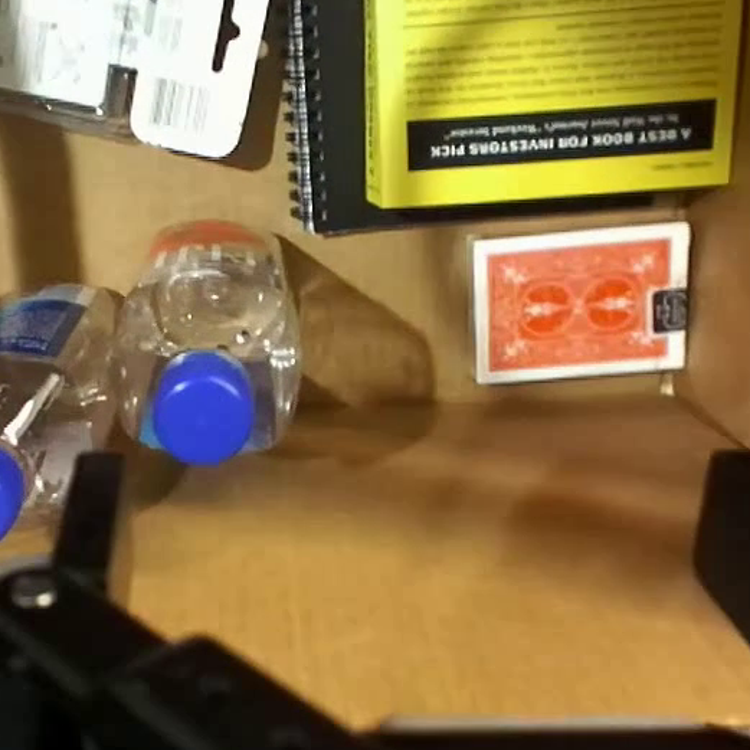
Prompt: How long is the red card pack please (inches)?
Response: Roughly 3.6 inches at its longest.

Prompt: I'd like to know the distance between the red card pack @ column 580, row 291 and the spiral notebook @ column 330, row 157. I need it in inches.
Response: It's about 4.9 inches.

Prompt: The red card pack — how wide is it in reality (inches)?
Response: I'd estimate 2.6 inches.

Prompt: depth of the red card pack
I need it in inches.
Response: 18.2 inches or so.

